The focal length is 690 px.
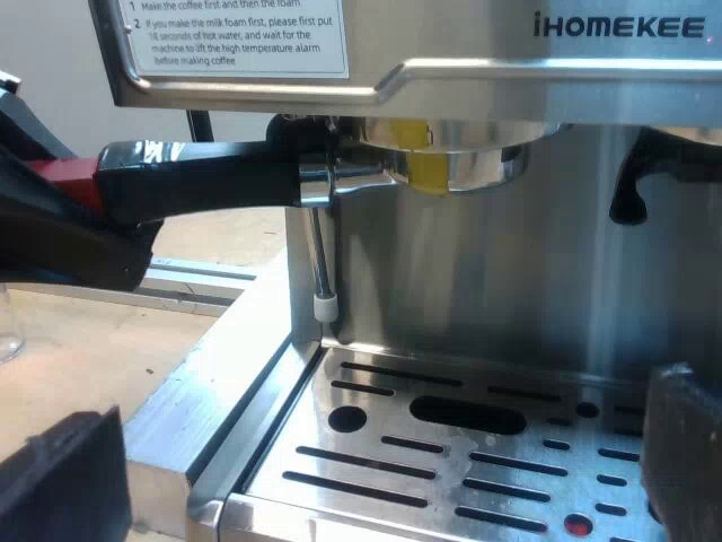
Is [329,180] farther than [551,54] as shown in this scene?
Yes

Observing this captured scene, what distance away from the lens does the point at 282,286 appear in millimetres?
461

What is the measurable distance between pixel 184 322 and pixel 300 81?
1.175 feet

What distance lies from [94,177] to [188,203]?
1.29 inches

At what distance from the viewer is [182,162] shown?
0.248 meters

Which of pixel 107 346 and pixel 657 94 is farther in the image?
pixel 107 346

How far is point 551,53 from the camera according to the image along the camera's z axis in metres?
0.178

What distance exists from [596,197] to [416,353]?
0.127 m

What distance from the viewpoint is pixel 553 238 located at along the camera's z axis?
32.1cm

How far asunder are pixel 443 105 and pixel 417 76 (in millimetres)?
11

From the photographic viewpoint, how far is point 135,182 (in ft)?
0.808

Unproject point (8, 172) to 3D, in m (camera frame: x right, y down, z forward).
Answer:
(-0.121, -0.037, 0.232)

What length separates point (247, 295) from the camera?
45.4cm

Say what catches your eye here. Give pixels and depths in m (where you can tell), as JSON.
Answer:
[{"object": "drip tray", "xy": [451, 452], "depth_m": 0.313}, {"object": "steam wand", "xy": [323, 254], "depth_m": 0.358}, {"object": "black knob", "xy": [632, 181], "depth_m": 0.245}, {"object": "espresso machine", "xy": [508, 68], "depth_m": 0.182}, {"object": "measuring glass", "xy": [7, 322]}]

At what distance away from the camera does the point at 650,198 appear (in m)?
0.299

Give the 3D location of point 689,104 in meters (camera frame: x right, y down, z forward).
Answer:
(0.080, -0.045, 0.174)

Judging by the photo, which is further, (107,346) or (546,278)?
(107,346)

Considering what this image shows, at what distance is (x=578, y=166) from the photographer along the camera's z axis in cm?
30.2
